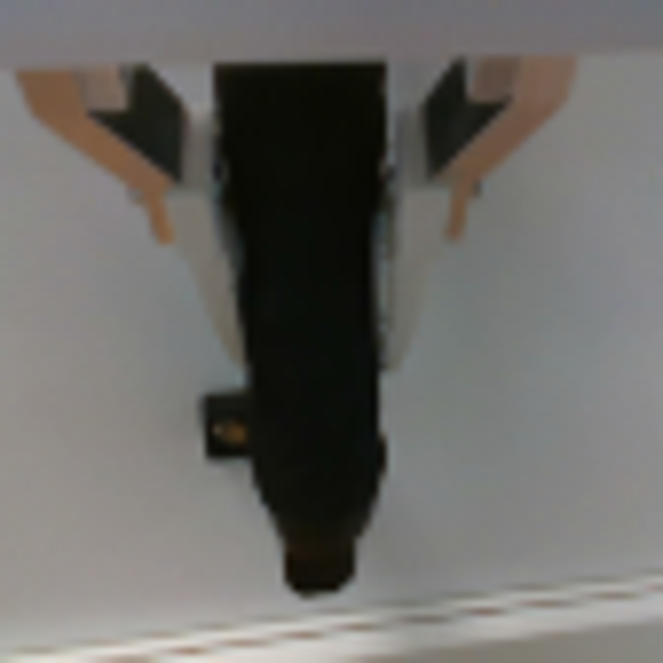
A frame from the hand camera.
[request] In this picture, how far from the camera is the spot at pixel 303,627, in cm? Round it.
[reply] 45 cm
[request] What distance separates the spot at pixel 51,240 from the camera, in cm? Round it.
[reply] 35 cm
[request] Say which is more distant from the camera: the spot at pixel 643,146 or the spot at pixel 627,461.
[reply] The spot at pixel 627,461
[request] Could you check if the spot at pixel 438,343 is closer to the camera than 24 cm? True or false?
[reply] False
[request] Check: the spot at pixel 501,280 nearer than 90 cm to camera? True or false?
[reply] True
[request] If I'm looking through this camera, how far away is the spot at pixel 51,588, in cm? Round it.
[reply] 43 cm
